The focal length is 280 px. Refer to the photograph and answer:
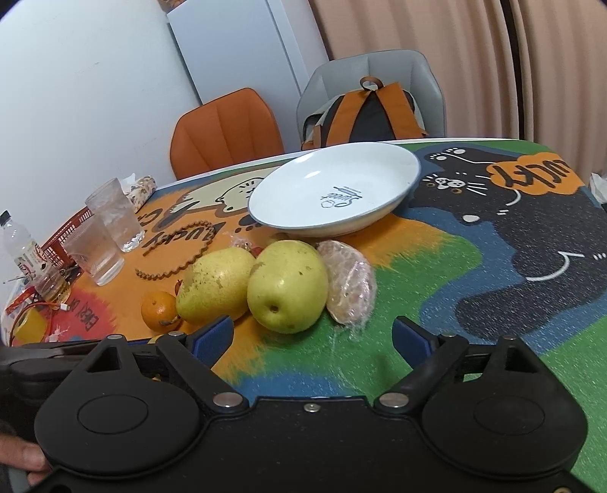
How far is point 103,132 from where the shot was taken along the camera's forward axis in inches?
29.45

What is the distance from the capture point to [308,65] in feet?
3.219

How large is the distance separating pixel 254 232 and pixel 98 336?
26.0 cm

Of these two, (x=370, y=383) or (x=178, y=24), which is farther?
(x=178, y=24)

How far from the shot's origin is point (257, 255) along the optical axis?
280 mm

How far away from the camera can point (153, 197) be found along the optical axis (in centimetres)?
68.2

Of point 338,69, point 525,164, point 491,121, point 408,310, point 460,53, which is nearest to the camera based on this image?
point 408,310

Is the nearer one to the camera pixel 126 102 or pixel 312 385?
pixel 312 385

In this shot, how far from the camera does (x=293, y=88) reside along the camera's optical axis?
1013 mm

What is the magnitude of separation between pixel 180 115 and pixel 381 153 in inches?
43.55

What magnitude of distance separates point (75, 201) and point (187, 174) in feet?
1.671

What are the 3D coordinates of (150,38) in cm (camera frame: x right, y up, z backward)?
(-71.8, 93.6, -83.0)

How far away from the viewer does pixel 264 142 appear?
1.056 m

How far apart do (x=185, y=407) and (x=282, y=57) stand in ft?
3.913

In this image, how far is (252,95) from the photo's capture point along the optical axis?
100.7 centimetres

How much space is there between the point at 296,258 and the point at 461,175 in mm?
262

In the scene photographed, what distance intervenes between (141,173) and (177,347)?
1.097 metres

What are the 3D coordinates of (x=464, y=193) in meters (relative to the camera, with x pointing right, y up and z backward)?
(0.177, 0.065, -0.291)

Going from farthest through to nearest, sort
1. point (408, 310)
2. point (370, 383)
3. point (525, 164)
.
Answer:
point (525, 164) → point (408, 310) → point (370, 383)

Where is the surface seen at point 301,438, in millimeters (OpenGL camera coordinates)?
(-2, -37, -46)

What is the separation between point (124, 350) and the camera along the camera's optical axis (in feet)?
0.239

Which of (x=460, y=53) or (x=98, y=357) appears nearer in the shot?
(x=98, y=357)

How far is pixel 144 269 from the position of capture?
1.235 ft
